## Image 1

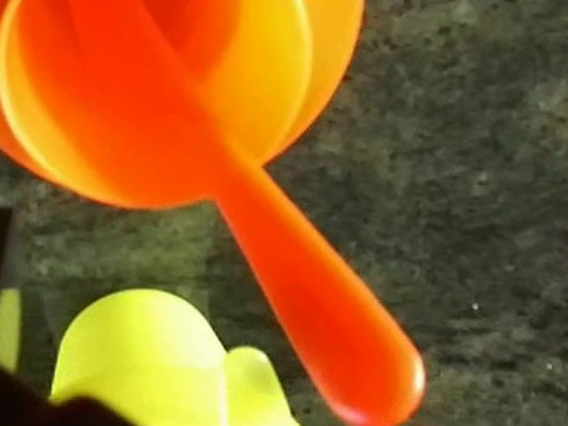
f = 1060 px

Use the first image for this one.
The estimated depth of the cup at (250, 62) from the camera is 0.298 m.
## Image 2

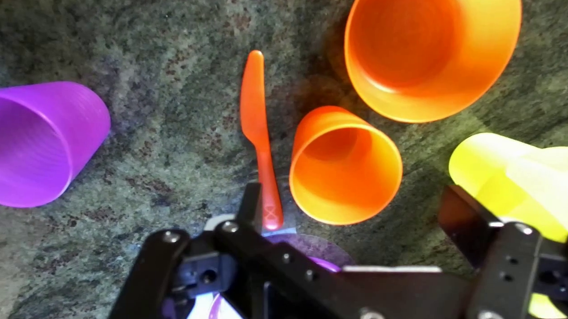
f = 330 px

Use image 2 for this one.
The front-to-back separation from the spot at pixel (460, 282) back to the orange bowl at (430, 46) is 0.178 m.
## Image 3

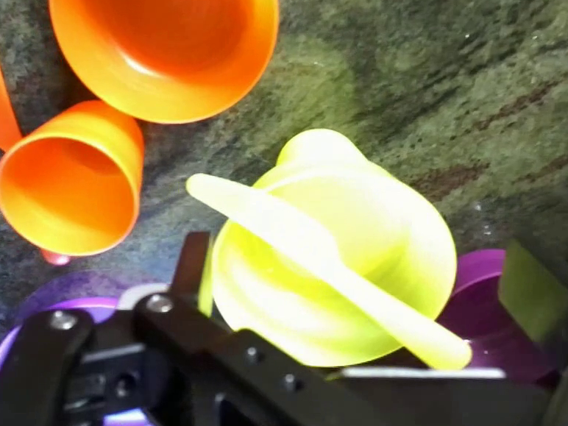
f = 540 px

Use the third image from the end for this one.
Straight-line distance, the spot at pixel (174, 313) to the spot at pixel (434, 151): 0.106 m.
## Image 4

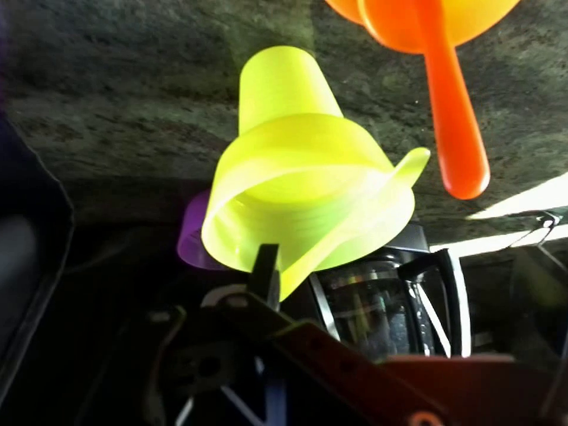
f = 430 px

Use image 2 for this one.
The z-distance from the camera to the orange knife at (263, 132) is 0.292 m.
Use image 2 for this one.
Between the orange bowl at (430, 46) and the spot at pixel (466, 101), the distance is 0.057 m.
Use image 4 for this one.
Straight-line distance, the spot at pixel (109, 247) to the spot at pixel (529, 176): 0.491 m.
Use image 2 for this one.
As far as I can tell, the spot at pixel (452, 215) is 0.147 m from the camera.
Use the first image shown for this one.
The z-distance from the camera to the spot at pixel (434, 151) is 0.382 m.
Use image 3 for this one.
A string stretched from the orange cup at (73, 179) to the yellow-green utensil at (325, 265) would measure 0.191 m.
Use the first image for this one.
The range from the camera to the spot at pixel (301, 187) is 0.377 m.
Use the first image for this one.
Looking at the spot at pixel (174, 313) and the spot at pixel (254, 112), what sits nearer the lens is the spot at pixel (254, 112).
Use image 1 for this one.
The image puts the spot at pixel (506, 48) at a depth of 0.372 m.
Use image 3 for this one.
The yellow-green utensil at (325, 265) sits 0.257 m from the camera.
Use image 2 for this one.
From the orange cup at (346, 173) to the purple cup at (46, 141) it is 0.250 m.
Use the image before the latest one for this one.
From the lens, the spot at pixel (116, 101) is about 0.305 m away.
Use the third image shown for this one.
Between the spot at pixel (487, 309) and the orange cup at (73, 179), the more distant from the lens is the spot at pixel (487, 309).
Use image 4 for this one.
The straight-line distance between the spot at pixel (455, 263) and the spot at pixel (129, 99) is 0.386 m.
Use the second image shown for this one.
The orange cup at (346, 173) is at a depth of 0.289 m.
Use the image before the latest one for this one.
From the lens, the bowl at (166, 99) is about 0.323 m away.
